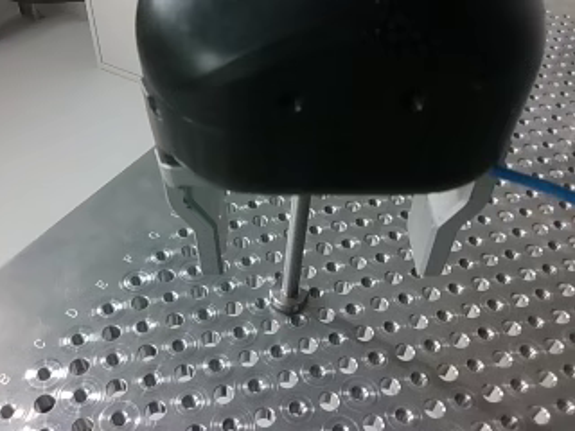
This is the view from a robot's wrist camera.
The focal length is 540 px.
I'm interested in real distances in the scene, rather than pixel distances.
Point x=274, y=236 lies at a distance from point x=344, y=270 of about 44 millimetres.
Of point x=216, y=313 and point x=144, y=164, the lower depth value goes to point x=216, y=313.
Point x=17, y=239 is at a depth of 1215 millimetres.
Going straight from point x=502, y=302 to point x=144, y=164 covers 220 millimetres.
